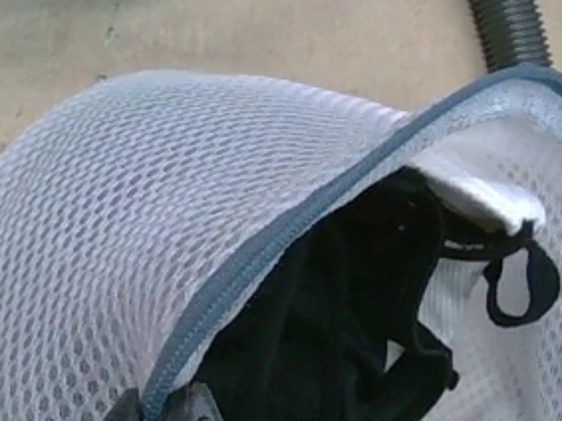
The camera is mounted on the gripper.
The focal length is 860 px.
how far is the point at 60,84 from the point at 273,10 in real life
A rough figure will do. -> 4 in.
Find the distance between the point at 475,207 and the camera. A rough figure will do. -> 9 in.
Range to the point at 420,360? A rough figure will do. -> 9 in.
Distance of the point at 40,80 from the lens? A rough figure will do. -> 11 in.
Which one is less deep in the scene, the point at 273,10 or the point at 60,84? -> The point at 60,84.
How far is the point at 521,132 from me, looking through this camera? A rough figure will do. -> 8 in.
